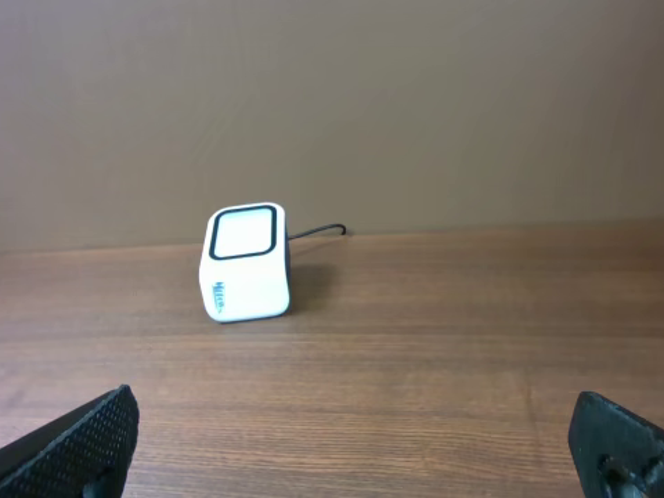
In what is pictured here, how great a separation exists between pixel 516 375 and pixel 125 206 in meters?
0.59

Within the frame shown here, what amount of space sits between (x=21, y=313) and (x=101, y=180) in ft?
0.71

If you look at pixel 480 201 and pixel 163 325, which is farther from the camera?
pixel 480 201

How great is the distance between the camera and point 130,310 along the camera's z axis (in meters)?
0.53

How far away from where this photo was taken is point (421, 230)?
0.62m

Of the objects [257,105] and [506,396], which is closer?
[506,396]

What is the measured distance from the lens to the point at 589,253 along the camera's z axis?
0.50 m

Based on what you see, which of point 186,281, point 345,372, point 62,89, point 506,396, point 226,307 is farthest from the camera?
point 62,89

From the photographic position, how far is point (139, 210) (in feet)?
2.25

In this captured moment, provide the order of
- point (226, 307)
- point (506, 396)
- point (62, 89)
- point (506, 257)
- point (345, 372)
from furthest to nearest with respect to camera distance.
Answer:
point (62, 89), point (506, 257), point (226, 307), point (345, 372), point (506, 396)

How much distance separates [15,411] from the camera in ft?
1.31

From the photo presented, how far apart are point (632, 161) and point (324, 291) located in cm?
41.2

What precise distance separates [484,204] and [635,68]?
0.23 metres

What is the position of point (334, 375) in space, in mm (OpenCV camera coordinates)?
(2, 107, 381)

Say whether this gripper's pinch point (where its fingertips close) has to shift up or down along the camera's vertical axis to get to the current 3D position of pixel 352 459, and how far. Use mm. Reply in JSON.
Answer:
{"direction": "down", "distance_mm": 108}

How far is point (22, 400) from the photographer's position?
411 millimetres

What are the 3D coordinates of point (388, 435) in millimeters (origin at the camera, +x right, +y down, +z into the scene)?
(40, 132, 317)

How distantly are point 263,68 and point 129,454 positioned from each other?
537 millimetres

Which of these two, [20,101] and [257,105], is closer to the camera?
[257,105]

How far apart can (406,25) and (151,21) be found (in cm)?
31.1

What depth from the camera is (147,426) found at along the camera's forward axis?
0.36 meters

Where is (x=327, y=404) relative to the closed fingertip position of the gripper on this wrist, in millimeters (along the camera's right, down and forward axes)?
(-8, 87, 257)

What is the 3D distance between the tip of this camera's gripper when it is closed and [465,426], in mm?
253

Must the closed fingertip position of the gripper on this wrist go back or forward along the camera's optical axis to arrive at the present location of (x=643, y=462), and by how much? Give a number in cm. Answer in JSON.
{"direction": "back", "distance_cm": 2.6}

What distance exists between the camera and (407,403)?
341mm

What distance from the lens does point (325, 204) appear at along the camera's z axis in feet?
2.07

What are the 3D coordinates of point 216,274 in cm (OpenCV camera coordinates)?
(-11.5, 2.6, 45.8)
